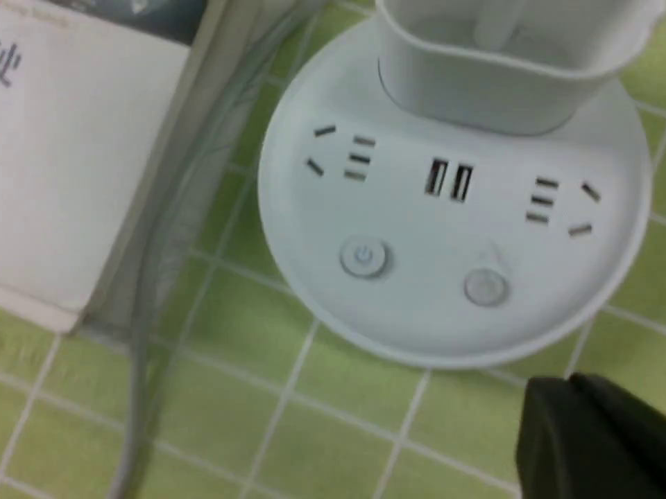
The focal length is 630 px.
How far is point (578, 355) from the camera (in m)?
0.236
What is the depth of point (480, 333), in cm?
21.1
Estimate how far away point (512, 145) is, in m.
0.211
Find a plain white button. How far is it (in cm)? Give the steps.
Location: (362, 255)
Endpoints: (340, 257), (386, 257)
Apparent size = 386 - 340 = 46 px
True size ~ 1.5 cm
Distance = focal length * true size / apparent size = 630 * 1.5 / 46 = 20.5 cm
